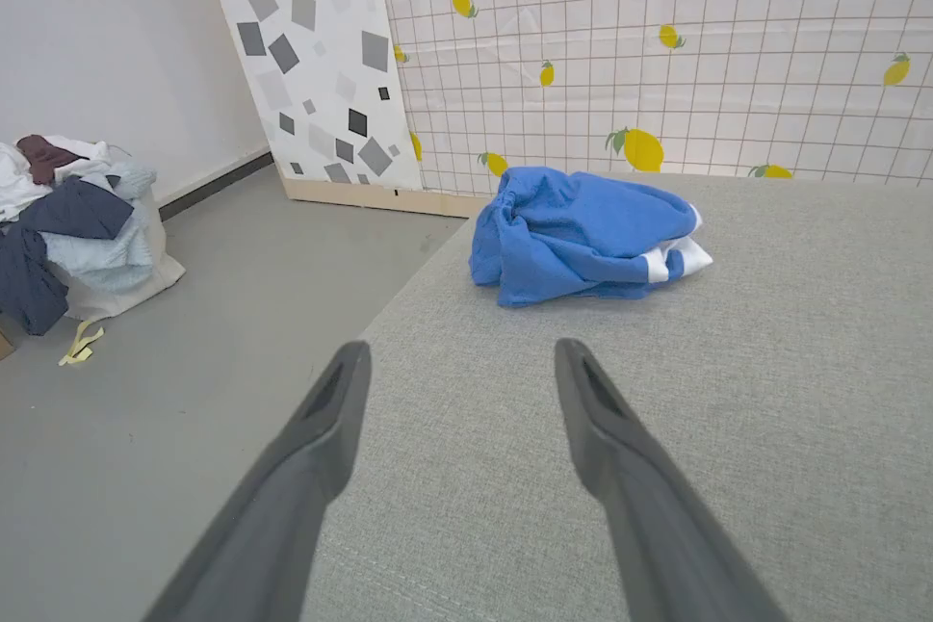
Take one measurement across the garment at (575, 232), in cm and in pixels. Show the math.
Actual size ~ 16.0 cm
Edge pixels: (472, 240), (700, 223)
Apparent size = sqrt((700 - 472)**2 + (240 - 223)**2) = 229 px
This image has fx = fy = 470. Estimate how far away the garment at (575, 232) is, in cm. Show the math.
Distance from the camera = focal length * actual size / apparent size = 470 * 16.0 / 229 = 32.8 cm
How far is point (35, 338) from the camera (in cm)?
119.5
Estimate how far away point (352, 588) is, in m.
0.244
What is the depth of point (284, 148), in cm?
144.2
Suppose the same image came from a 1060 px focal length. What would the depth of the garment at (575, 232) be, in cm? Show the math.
Distance from the camera = focal length * actual size / apparent size = 1060 * 16.0 / 229 = 74.1 cm
